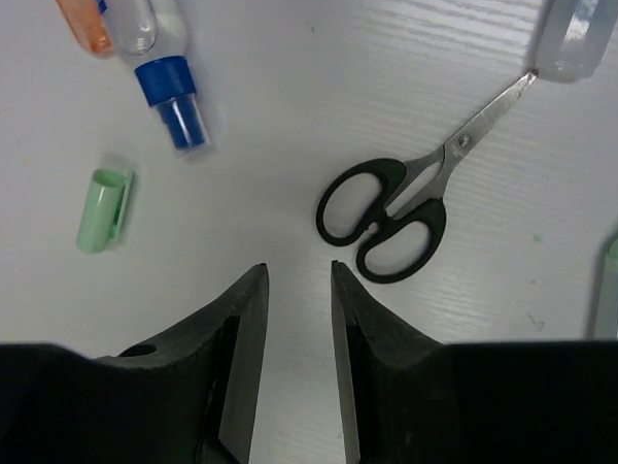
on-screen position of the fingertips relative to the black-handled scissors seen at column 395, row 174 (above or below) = below
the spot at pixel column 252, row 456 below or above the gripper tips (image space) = below
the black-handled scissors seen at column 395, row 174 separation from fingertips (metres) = 0.071
